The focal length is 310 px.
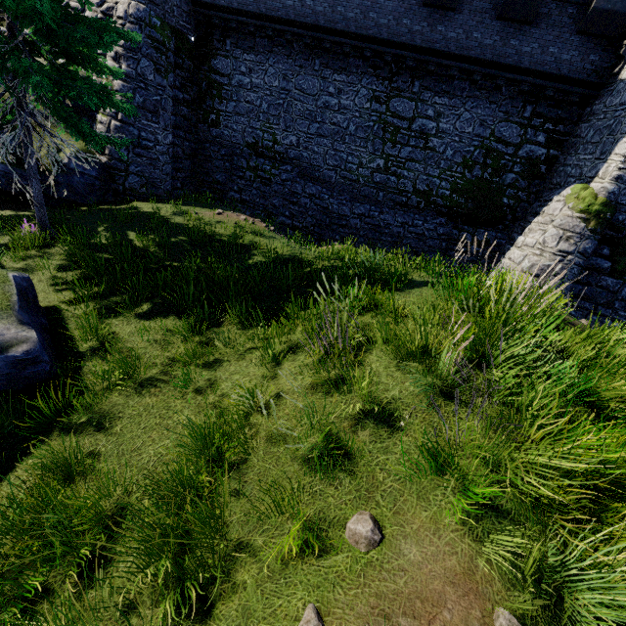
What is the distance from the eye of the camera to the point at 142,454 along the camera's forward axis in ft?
15.2

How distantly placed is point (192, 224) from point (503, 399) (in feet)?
40.4

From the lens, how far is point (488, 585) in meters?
2.75

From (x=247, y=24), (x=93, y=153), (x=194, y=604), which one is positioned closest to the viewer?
(x=194, y=604)

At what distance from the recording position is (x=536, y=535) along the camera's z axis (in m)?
2.86

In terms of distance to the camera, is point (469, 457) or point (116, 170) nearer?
point (469, 457)

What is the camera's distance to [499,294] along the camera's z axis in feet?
18.6

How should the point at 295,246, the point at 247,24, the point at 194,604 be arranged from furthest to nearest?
the point at 247,24, the point at 295,246, the point at 194,604

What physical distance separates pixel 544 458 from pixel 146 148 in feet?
59.1

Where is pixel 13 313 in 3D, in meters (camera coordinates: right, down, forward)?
(-5.22, 0.01, 5.45)

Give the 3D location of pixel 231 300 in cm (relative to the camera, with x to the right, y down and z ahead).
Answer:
(-196, -29, 750)

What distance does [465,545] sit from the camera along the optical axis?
3.01 meters

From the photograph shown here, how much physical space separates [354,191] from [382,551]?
16.9 m

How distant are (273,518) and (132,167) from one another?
16435 mm

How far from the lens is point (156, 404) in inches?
212

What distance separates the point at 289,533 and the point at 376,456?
51.1 inches

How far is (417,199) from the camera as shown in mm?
16484

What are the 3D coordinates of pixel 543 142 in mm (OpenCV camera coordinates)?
(10315, -7643, 14016)

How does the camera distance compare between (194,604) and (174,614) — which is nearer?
(194,604)

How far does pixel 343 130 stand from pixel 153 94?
9171mm

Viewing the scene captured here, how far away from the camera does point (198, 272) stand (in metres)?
9.46

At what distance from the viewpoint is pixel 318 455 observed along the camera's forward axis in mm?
4027

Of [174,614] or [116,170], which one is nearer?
[174,614]
